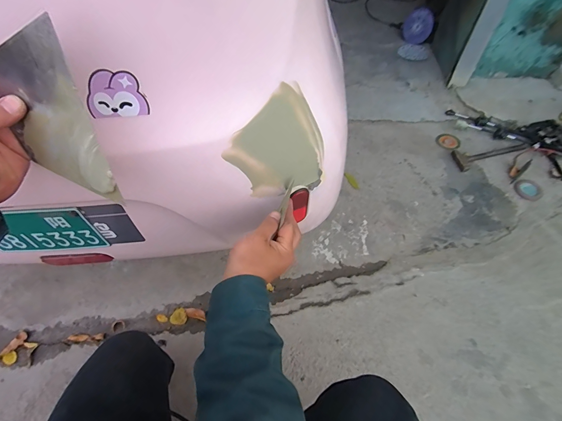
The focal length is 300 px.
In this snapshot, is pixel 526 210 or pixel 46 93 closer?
pixel 46 93

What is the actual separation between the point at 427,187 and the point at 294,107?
2.937 ft

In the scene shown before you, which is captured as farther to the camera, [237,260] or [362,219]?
[362,219]

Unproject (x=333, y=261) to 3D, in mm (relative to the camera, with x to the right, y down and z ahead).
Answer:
(164, 160, 959)

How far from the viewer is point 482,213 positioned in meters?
1.057

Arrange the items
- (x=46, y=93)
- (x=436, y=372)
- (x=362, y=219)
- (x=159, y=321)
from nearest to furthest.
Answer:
(x=46, y=93), (x=436, y=372), (x=159, y=321), (x=362, y=219)

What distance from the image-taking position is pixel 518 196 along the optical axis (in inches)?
42.90

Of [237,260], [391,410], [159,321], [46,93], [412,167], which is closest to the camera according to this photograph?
[46,93]

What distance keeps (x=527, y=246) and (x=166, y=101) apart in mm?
1161

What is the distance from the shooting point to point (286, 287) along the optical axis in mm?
908

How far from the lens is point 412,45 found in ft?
5.007

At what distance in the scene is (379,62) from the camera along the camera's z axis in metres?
1.458

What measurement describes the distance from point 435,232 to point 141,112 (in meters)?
0.968

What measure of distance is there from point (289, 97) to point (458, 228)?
35.46 inches

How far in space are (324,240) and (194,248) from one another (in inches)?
18.68

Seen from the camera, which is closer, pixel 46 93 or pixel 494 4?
pixel 46 93

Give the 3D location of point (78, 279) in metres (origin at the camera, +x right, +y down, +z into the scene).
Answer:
(-0.623, 0.211, 0.934)

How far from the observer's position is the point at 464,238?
1.007 meters

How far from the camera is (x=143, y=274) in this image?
93.4cm

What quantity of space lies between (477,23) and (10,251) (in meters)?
1.549

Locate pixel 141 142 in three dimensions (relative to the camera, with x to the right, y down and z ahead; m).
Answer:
(-0.166, -0.081, 0.361)

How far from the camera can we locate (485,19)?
110.9cm

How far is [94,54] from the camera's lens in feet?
0.985
